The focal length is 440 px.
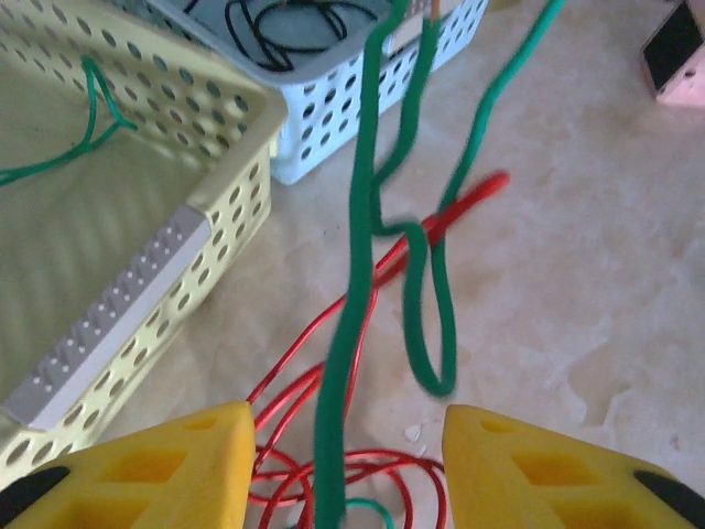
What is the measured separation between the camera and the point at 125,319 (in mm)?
131

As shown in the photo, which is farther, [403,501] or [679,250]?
[679,250]

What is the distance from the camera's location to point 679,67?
284mm

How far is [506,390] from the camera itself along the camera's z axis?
0.210 metres

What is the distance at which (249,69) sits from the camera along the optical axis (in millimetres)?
175

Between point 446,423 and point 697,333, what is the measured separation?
8.73 inches

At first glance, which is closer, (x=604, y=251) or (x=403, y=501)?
(x=403, y=501)

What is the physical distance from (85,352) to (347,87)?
167 mm

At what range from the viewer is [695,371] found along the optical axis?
0.725ft

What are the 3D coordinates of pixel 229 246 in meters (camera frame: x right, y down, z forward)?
(-0.056, -0.011, 0.211)

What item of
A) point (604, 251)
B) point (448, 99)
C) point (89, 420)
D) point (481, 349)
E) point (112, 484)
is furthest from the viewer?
point (448, 99)

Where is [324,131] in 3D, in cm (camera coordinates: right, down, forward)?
(-1.1, -7.3, 23.3)

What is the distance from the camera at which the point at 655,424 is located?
0.681ft

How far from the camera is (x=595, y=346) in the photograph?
0.733 ft

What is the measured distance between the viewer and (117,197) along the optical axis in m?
0.239

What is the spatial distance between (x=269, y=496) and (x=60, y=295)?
140 mm

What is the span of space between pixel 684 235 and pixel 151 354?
11.90 inches

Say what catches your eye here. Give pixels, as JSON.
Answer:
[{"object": "green cable", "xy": [358, 255]}, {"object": "loose red cable", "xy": [468, 201]}]
